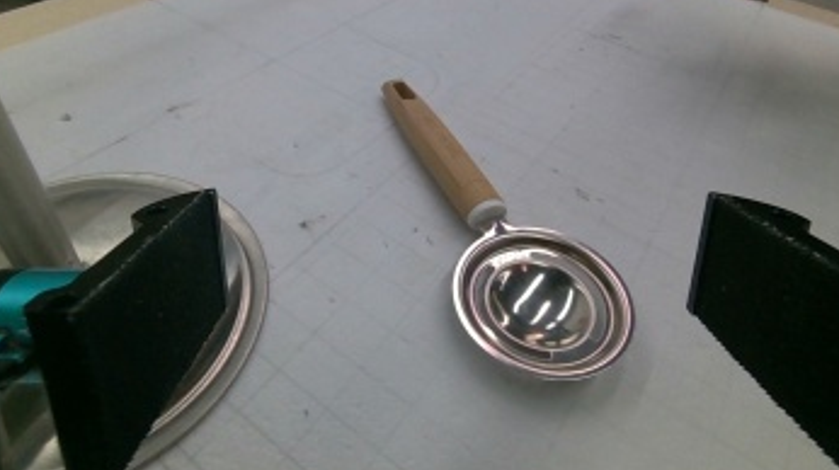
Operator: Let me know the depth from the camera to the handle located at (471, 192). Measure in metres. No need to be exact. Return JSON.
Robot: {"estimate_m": 0.25}
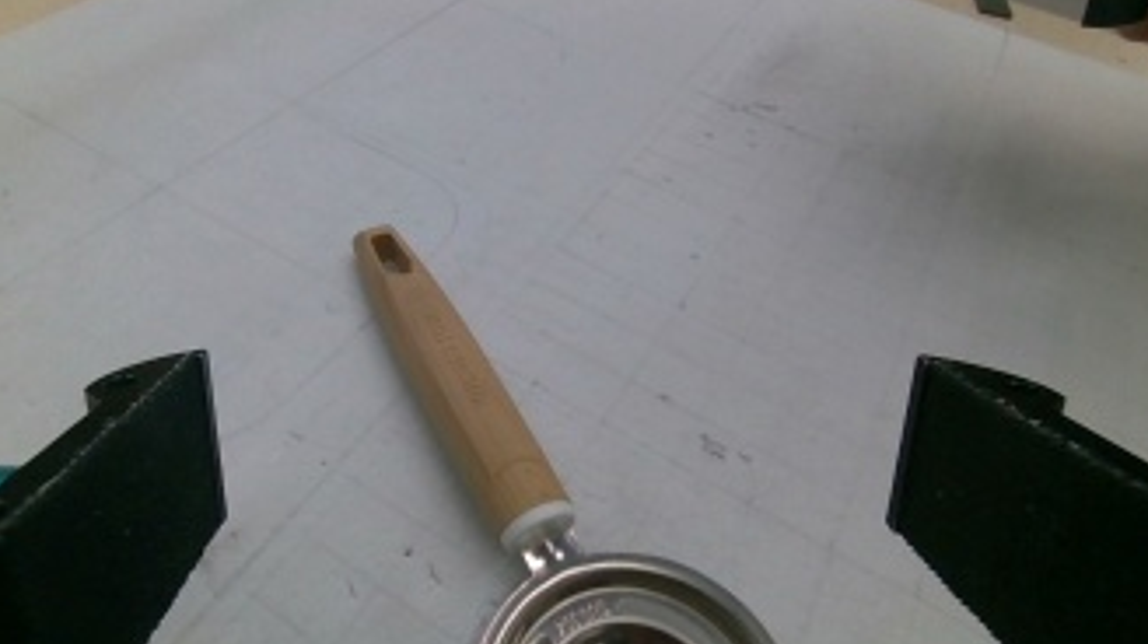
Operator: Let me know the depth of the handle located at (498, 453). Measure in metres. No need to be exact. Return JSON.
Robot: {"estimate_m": 0.20}
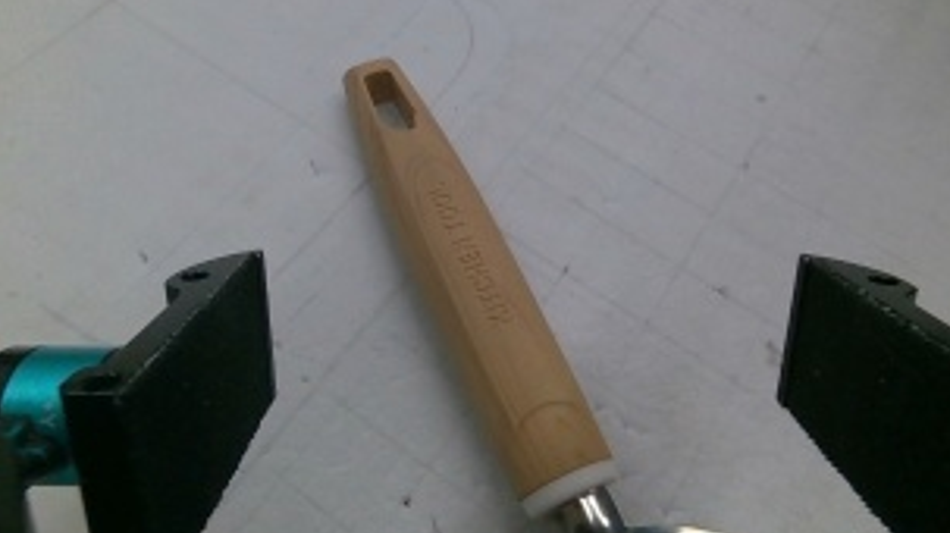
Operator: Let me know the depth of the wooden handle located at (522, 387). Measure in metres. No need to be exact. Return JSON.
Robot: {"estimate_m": 0.14}
